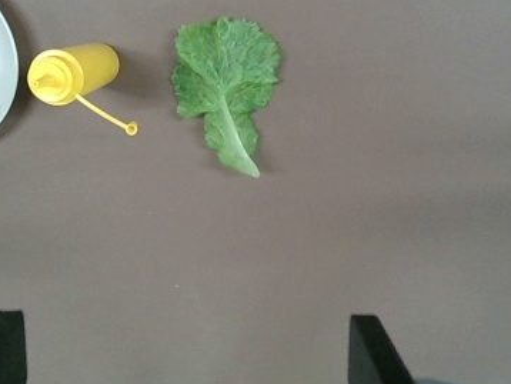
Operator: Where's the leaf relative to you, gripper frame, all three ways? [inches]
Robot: Right by 0.5 inches / up by 2.5 inches / forward by 16.8 inches
